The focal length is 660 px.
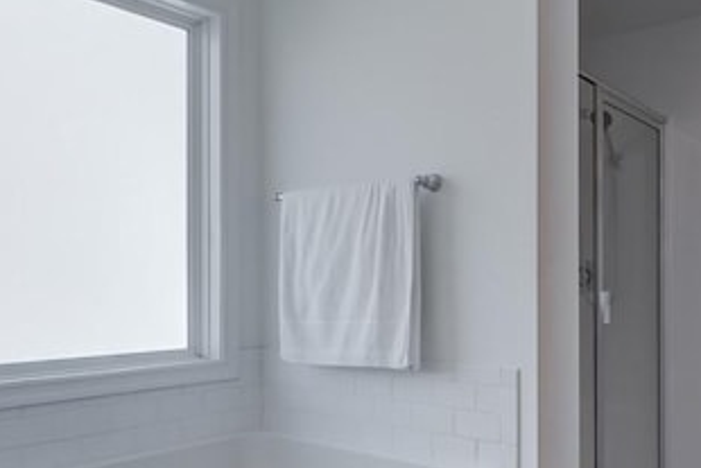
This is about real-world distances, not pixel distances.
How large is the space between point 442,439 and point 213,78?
1482 millimetres

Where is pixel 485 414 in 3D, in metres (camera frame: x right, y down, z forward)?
(0.38, 0.50, 1.75)

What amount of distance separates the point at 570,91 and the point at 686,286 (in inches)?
64.0

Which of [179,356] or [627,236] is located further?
[627,236]

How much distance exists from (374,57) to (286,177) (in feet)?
1.76

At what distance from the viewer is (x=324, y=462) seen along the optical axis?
6.96 feet

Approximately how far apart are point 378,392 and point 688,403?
178cm

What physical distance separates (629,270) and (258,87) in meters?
1.72

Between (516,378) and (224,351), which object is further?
(224,351)

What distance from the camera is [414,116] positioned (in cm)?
200

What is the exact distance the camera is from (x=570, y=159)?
5.92ft

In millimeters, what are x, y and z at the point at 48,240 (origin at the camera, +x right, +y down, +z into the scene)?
(-873, 33, 2107)

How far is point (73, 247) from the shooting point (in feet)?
7.09

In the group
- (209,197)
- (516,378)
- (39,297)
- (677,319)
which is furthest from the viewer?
(677,319)

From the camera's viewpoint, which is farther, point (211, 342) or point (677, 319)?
point (677, 319)

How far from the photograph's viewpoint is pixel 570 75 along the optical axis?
1.84 metres

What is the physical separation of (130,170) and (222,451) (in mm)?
981

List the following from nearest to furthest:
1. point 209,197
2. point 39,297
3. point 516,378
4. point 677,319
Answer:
point 516,378, point 39,297, point 209,197, point 677,319

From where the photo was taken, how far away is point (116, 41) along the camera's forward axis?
7.61 ft

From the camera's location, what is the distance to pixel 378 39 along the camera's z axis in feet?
6.98

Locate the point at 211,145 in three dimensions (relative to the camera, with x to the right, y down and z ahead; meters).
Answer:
(-0.47, -0.30, 2.44)

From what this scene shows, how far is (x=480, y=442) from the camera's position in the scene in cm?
175

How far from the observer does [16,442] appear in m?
1.87
